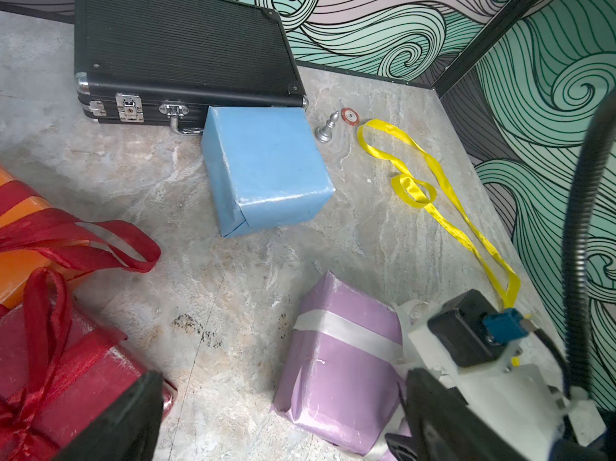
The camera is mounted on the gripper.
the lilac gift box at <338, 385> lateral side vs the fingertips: Right.
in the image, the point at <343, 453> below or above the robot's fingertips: Below.
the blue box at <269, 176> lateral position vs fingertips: 1.7 cm left.
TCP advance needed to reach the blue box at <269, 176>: 23.9 cm.
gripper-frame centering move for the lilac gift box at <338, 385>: 5.0 cm right, 14.5 cm down.
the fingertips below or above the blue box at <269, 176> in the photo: Below.
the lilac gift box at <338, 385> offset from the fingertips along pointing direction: 9.6 cm.
